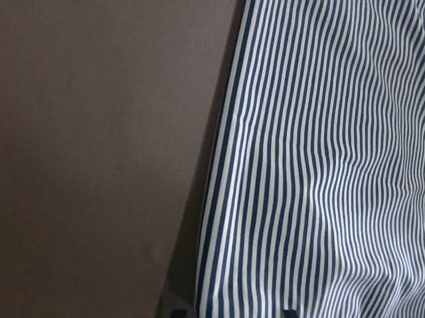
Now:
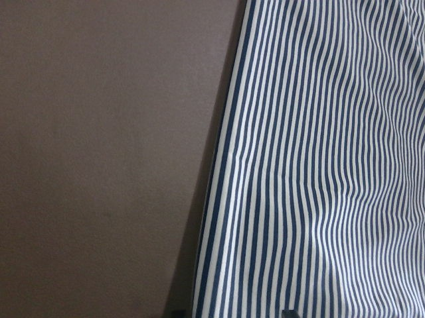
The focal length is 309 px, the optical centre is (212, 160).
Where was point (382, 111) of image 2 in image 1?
[382, 82]
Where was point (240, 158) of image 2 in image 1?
[244, 120]
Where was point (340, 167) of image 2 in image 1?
[339, 135]
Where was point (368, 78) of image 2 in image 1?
[370, 49]
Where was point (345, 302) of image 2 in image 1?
[339, 258]
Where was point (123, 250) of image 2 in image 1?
[136, 201]
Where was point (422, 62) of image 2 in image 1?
[423, 35]
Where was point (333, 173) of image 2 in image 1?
[332, 139]
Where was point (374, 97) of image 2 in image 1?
[374, 67]
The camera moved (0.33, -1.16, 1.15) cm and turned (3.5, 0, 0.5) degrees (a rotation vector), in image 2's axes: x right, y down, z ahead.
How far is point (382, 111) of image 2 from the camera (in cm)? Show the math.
Match in image 1: (382, 82)
Lens distortion: small
Without the rotation = (382, 82) rotated by (-3.5, 0, -0.5) degrees = (379, 100)
Disparity in y = 100 − 111 = -11 px
Pixels from centre = 100 − 160 = -60 px
Depth = (focal length × move down − pixels from centre × move ahead) ÷ disparity = (309 × (-1.16) − (-60) × 1.15) ÷ (-11) = (-358.44 − (-69)) ÷ (-11) = -289.44 ÷ (-11) = 26.3 cm
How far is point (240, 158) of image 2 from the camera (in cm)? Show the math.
Match in image 1: (244, 120)
Lens distortion: small
Without the rotation = (244, 120) rotated by (-3.5, 0, -0.5) degrees = (244, 139)
Disparity in y = 139 − 158 = -19 px
Pixels from centre = 139 − 160 = -21 px
Depth = (focal length × move down − pixels from centre × move ahead) ÷ disparity = (309 × (-1.16) − (-21) × 1.15) ÷ (-19) = (-358.44 − (-24.15)) ÷ (-19) = -334.29 ÷ (-19) = 17.6 cm
